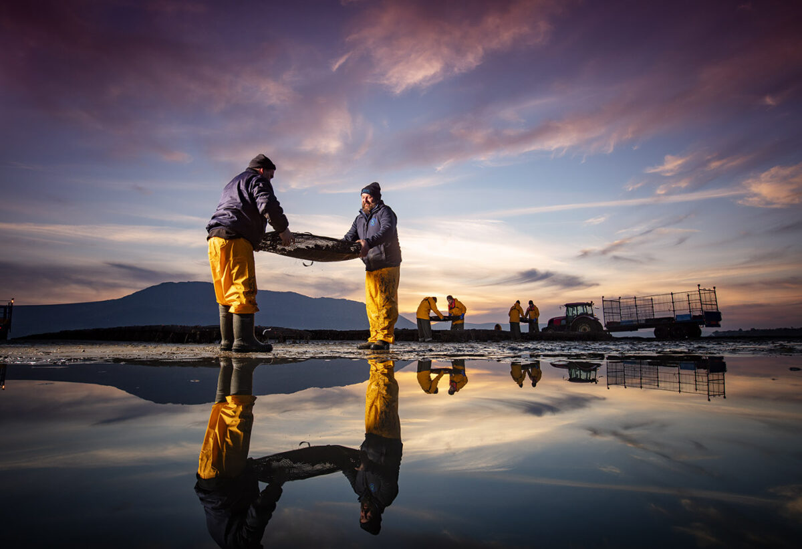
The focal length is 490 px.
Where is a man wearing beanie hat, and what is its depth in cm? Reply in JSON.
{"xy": [240, 249], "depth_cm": 412.7}
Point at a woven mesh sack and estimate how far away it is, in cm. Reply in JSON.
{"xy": [310, 247], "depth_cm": 481.5}
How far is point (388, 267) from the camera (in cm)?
511.7
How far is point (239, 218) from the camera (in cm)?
414.0
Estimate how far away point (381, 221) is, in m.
5.148
